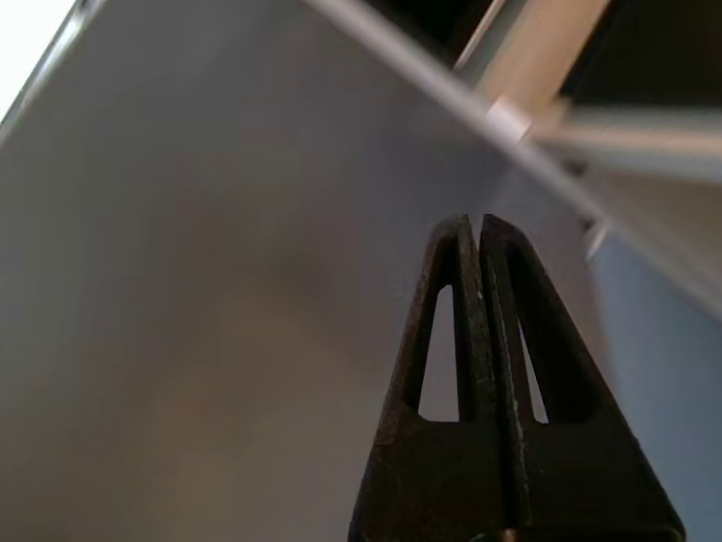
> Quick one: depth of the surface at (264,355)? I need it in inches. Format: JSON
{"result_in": 21.1}
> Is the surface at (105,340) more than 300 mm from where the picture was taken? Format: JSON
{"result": true}
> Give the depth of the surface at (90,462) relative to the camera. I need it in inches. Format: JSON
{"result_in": 19.2}
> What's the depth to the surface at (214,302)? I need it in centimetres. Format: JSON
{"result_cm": 50.8}
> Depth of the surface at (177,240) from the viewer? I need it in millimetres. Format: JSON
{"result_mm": 485}
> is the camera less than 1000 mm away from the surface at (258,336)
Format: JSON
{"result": true}
